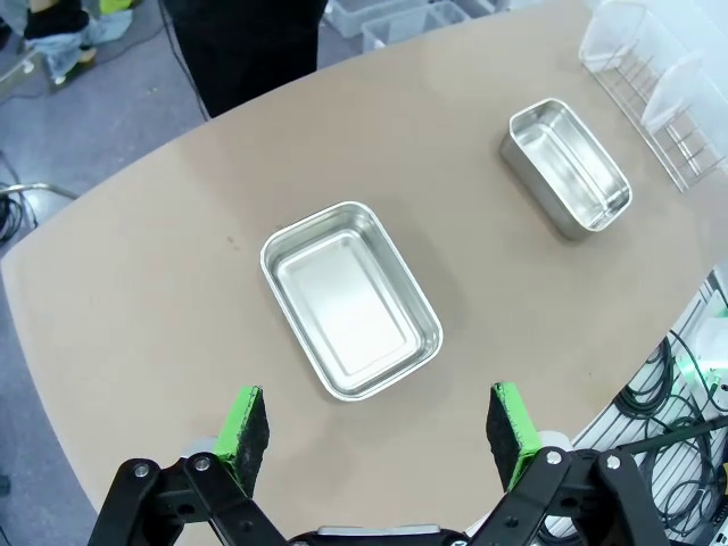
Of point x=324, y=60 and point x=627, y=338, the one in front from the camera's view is point x=627, y=338.
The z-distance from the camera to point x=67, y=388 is 38.7 centimeters.
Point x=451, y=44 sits 57.1 centimeters from the camera.
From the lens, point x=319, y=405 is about 41.8 centimeters away.
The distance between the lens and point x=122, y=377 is 40.0 centimeters.
